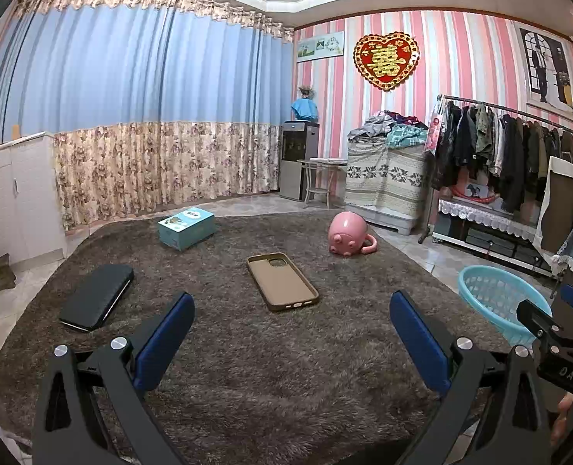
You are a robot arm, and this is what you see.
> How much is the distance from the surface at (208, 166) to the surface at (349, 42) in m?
2.39 m
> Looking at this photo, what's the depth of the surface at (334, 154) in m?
2.90 m
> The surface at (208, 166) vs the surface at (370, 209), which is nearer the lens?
The surface at (370, 209)
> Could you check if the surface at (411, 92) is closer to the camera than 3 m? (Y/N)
Y
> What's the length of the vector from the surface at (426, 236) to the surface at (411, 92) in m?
1.56 m
